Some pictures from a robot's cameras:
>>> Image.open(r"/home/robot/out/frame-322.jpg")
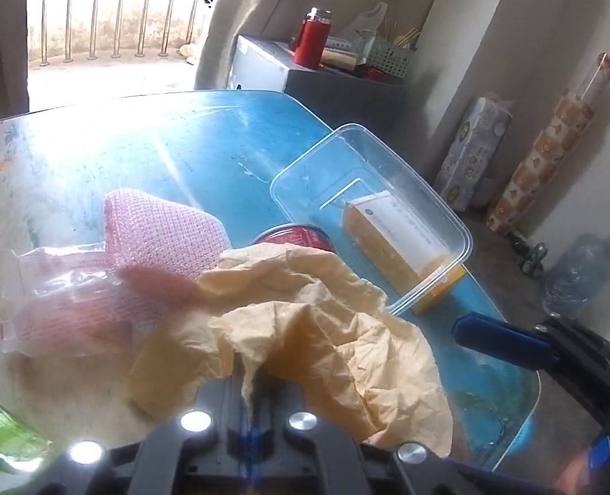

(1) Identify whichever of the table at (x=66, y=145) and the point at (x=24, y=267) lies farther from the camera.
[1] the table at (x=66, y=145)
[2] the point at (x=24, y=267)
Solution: 1
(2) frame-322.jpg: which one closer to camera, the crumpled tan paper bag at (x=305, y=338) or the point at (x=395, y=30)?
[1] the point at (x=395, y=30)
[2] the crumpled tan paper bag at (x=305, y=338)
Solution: 2
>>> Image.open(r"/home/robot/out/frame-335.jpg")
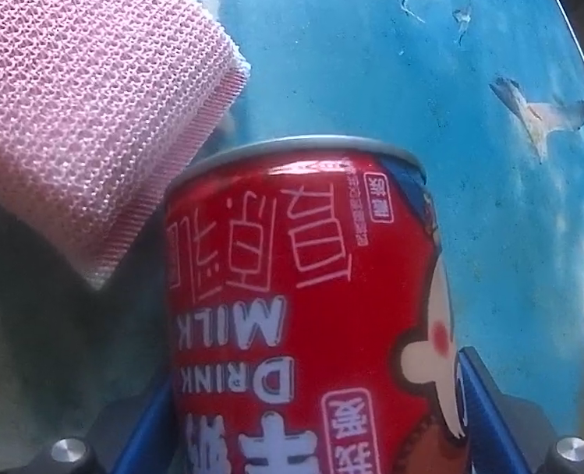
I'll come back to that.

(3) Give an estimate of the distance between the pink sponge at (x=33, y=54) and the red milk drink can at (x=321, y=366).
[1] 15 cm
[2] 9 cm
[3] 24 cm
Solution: 2
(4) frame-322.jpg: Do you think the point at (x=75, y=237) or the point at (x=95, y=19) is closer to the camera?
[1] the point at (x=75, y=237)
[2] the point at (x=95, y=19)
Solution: 1
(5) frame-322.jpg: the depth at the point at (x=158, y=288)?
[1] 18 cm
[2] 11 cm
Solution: 1
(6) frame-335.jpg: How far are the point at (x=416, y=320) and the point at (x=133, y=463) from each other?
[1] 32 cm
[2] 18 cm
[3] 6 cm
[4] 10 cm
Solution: 3
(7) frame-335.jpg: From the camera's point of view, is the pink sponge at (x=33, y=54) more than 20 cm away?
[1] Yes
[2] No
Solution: 2
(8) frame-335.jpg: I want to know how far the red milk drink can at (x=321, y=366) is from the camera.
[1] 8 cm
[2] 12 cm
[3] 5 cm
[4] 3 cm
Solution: 1
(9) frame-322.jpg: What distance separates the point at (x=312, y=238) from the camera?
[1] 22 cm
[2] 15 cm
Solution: 1
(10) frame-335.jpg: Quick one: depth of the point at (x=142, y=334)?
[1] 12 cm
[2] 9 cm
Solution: 1
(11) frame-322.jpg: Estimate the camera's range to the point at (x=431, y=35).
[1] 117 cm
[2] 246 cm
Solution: 1
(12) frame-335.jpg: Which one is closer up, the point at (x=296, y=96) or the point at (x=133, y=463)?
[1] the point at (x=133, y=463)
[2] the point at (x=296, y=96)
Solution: 1
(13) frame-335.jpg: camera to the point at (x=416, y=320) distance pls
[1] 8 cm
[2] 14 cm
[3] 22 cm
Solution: 1
